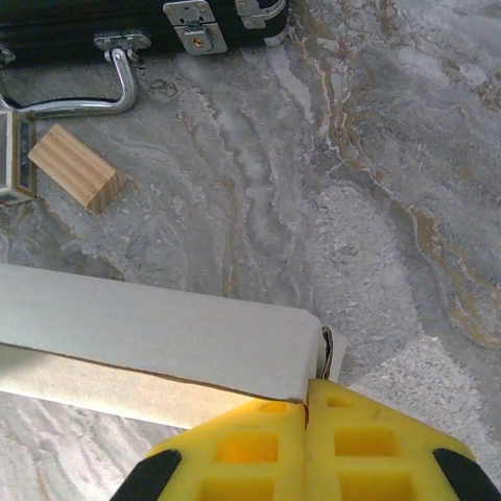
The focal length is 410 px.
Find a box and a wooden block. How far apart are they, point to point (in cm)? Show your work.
Box: at (0, 138), depth: about 26.1 cm
Wooden block: at (63, 157), depth: about 25.6 cm
Offset in the image plane: about 4.6 cm
Depth offset = 26.1 - 25.6 = 0.5 cm
Straight-line distance = sqrt(offset in the image plane^2 + depth offset^2) = sqrt(4.6^2 + 0.5^2) = 4.6 cm
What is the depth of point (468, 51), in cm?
25.3
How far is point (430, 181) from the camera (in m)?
0.236
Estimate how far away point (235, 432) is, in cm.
7.2
